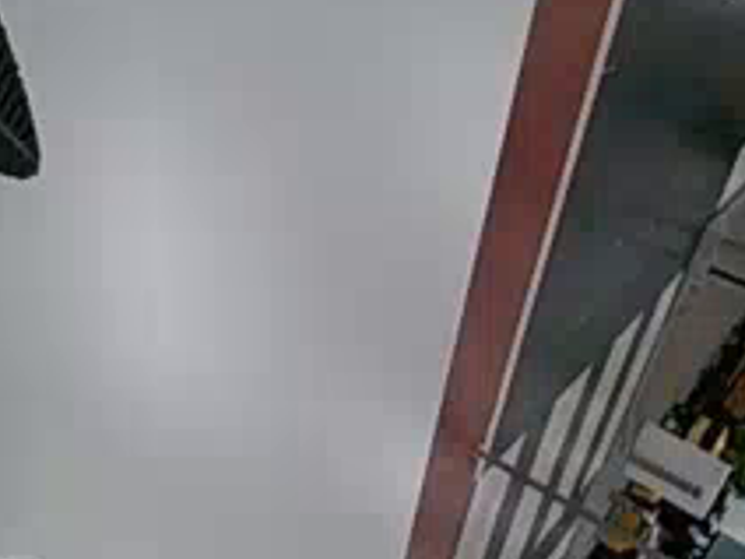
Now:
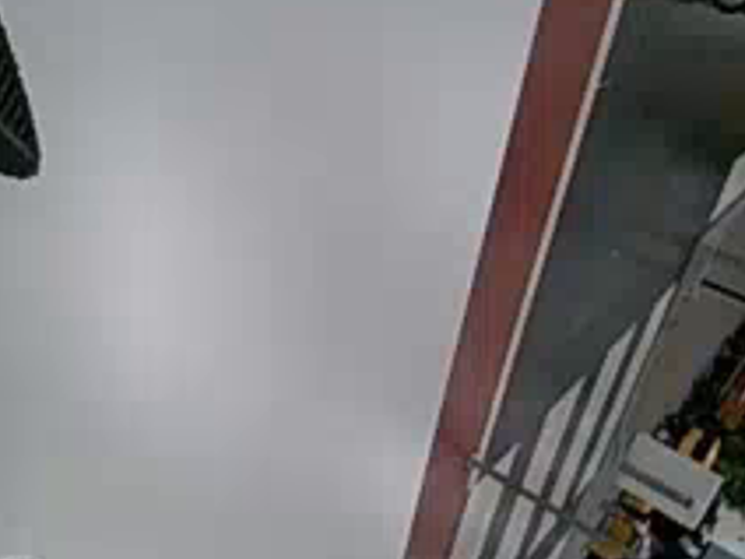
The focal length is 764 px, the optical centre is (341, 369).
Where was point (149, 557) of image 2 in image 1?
[141, 546]
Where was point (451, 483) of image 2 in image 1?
[455, 476]
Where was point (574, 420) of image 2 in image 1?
[580, 411]
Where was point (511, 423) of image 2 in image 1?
[517, 413]
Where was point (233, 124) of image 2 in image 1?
[218, 92]
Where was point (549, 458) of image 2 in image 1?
[556, 449]
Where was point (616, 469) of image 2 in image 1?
[624, 459]
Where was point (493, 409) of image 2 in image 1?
[499, 399]
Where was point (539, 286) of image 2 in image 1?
[544, 275]
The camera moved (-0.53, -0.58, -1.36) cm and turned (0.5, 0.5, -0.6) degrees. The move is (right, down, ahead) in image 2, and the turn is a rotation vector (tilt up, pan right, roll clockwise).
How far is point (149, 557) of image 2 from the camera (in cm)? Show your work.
Match in image 1: (141, 546)
Lens distortion: small
Corrected for the turn = (141, 546) rotated by (-0.5, -0.5, 0.6) degrees = (132, 551)
Disparity in x = 132 - 149 = -17 px
Pixels from centre = 132 - 341 = -209 px
Depth = (focal length × move right - pixels from centre × move ahead) / disparity = (764 × (-0.53) - (-209) × (-1.36)) / (-17) = (-404.92 - 284.24) / (-17) = -689.16 / (-17) = 40.5 cm
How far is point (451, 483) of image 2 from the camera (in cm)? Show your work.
Match in image 1: (455, 476)
Lens distortion: small
Corrected for the turn = (455, 476) rotated by (-0.5, -0.5, 0.6) degrees = (447, 484)
Disparity in x = 447 - 451 = -4 px, too small to triangulate
Estimated depth ≈ 368.1 cm
